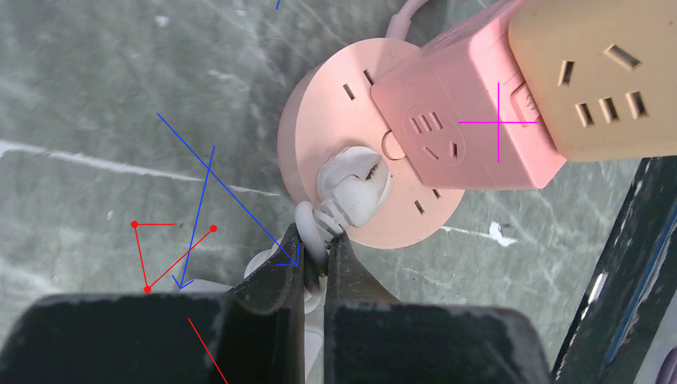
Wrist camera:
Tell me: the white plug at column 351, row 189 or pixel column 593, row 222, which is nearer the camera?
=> The white plug at column 351, row 189
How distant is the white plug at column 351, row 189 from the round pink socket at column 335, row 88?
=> ~4.8 centimeters
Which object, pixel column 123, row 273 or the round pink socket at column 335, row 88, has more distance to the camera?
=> Pixel column 123, row 273
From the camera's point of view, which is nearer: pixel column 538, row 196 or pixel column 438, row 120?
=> Pixel column 438, row 120
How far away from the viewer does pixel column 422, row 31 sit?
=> ~19.4 centimeters
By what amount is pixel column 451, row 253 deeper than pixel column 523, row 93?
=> ~14.3 centimeters
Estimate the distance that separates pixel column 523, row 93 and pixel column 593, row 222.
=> ~24.9 centimeters
